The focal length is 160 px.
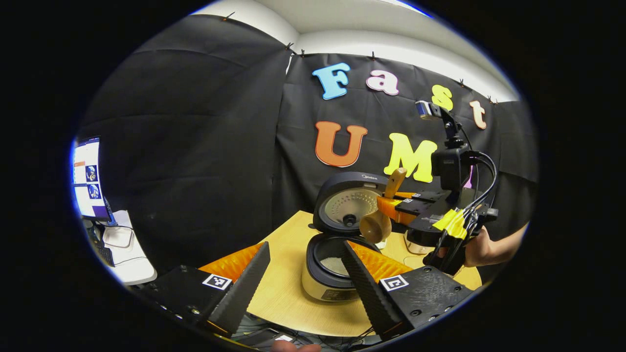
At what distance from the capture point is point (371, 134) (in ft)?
2.85

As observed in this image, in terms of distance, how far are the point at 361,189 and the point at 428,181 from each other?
0.78 meters

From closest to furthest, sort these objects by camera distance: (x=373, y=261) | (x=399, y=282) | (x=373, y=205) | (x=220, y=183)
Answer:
(x=399, y=282), (x=373, y=261), (x=373, y=205), (x=220, y=183)

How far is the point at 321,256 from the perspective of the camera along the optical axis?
0.43 meters

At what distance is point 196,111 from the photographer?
53.0 cm

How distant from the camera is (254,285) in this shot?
90 millimetres

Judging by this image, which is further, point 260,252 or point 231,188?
point 231,188

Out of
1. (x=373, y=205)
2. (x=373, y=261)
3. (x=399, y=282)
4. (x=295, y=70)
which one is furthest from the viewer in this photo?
(x=295, y=70)

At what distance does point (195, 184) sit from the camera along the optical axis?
614 mm

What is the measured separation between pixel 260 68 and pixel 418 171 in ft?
4.11

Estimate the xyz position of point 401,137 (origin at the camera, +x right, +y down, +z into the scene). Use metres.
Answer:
(0.558, -0.283, 0.830)

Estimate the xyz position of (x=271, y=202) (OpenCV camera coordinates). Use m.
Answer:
(-0.283, 0.194, 1.041)

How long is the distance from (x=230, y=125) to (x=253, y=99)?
231 millimetres

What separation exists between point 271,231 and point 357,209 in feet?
2.89

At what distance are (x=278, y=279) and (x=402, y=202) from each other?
0.42 m

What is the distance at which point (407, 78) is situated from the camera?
727 mm

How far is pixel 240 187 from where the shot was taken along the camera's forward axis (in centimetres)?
83.4

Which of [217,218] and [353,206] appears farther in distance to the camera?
[217,218]

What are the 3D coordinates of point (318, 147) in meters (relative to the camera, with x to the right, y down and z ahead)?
(0.041, -0.211, 0.945)

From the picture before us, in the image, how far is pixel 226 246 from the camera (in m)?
0.79

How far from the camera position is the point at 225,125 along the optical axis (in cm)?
68.0

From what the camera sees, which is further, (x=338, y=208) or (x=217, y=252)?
(x=217, y=252)

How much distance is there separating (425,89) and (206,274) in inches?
52.77
